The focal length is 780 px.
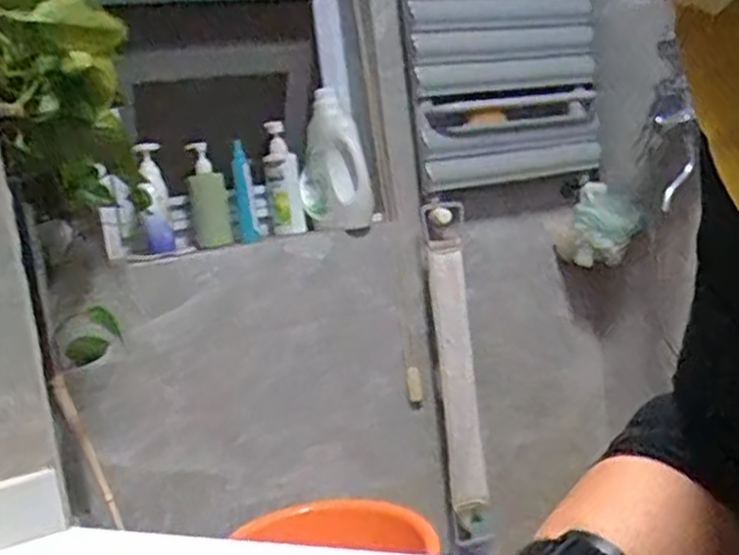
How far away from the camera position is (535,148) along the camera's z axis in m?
1.651

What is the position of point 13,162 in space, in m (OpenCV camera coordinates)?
(-0.428, -0.138, 0.933)

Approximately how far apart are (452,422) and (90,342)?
77.3 centimetres

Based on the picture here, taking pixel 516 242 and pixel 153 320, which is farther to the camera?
pixel 516 242

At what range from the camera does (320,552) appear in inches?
21.14

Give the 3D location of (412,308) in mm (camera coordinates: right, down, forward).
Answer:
(90, 65, 1643)

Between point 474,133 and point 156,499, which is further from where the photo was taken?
point 474,133

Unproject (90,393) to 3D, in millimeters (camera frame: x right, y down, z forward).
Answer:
(-472, 197, 1316)

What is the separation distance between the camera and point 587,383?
183.1 centimetres

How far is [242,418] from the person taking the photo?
4.995 feet

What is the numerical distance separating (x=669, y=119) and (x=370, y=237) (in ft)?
1.994

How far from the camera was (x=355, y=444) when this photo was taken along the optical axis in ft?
5.253

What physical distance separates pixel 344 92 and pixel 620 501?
4.587ft

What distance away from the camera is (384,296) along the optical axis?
63.73 inches

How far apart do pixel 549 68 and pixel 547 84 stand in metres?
0.034

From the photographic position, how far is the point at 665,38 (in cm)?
148.0

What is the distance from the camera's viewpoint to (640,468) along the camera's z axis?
357 mm

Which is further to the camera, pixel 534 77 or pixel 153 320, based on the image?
pixel 534 77

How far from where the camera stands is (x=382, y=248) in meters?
1.614

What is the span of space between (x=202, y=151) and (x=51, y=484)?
38.42 inches

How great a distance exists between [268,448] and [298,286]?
0.326m
